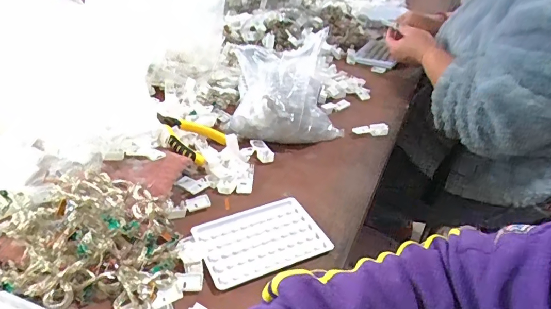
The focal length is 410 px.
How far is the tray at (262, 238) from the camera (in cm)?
45.2
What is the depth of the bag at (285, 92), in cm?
62.5
